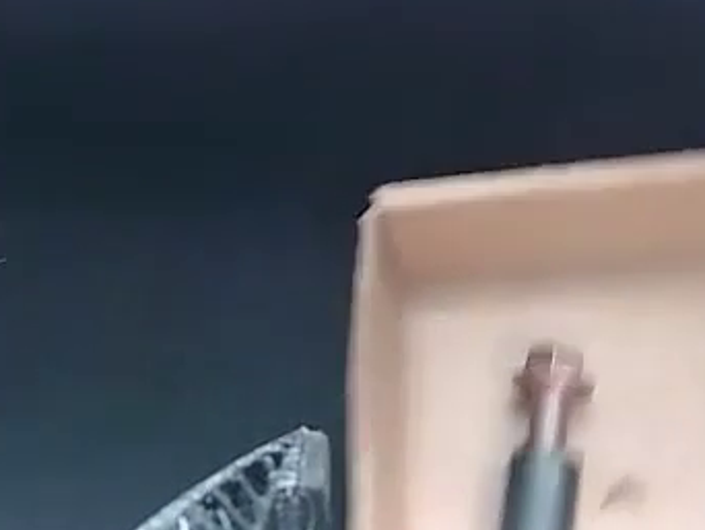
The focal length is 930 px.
Seen from the camera, which is farther off, the spot at <316, 52> or the cardboard box @ <658, 203>?

The spot at <316, 52> is farther.

Say the depth of the spot at <93, 67>. [cm] Roughly is fine.

Estimated at 30 cm.

the depth at the spot at <699, 81> in cm? Roughly is fine.

Roughly 27 cm.

distance camera the spot at <588, 133>
[cm] Roughly is fine.

I'd say 27 cm.

Looking at this photo, what's the depth of the spot at <650, 283> in cm? Roughly is fine.

25 cm.

Estimate how far from the lens the spot at <588, 67> is. [cm] Roughly is fine.

That's 28 cm.

Find the distance between the spot at <650, 283> and the cardboard box @ <658, 203>. [cm] Roughly is fine.

Around 3 cm.

